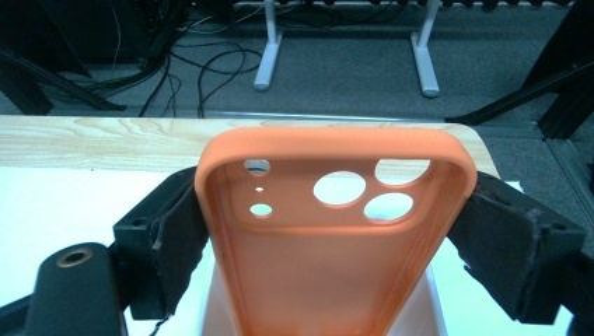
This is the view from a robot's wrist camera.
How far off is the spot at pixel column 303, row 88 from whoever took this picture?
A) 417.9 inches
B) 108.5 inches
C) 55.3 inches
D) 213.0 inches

C)

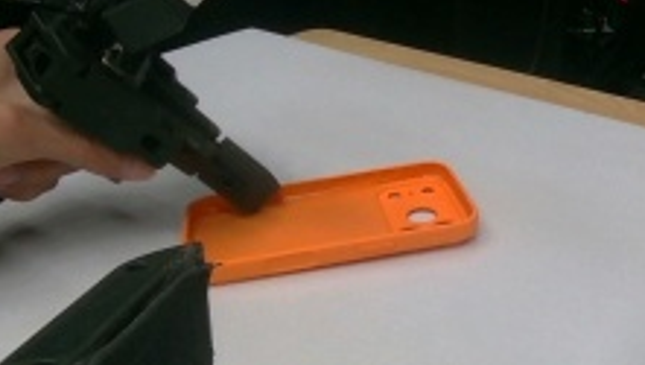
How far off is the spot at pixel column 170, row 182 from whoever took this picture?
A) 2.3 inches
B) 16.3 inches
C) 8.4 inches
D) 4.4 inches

B)

